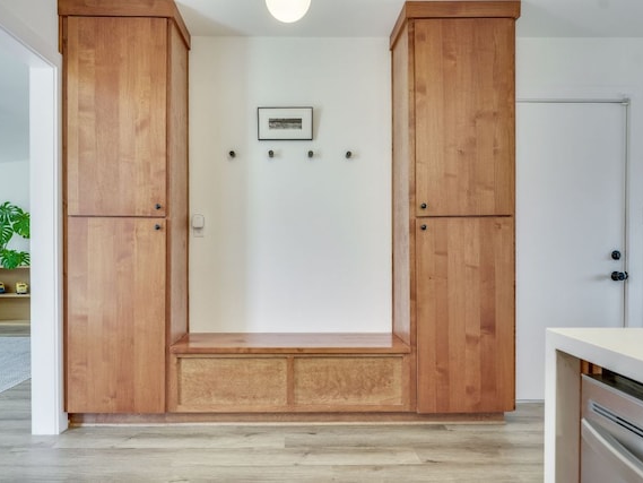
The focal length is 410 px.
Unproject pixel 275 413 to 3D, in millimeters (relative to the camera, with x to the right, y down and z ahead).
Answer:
(-269, 996, 2379)

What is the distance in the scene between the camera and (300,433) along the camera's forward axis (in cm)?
227

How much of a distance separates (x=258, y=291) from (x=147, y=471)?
1.18 meters

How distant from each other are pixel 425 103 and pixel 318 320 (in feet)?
4.92

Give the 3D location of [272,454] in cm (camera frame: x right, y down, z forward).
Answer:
(-24, 106, 205)

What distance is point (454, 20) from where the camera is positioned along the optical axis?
2.34 metres

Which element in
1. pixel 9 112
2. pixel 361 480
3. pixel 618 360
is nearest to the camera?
pixel 618 360

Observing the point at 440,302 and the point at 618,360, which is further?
the point at 440,302

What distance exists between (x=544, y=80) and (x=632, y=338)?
2.29 metres

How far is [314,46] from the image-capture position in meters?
2.73

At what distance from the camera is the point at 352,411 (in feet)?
7.73

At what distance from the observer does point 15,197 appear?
5.96 metres

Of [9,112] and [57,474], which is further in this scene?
[9,112]

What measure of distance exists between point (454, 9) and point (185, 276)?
7.40 ft

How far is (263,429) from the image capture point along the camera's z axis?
7.61 ft

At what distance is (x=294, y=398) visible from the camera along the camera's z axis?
7.69ft

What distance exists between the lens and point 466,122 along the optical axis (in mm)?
2344

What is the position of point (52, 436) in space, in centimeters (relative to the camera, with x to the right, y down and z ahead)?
(-147, 106, 221)

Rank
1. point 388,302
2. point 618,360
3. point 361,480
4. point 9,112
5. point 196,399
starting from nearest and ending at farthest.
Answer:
point 618,360 < point 361,480 < point 196,399 < point 388,302 < point 9,112

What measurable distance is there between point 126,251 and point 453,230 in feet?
6.04

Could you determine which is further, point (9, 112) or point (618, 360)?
point (9, 112)

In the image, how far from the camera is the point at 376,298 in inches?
108

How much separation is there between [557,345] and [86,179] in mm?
2337
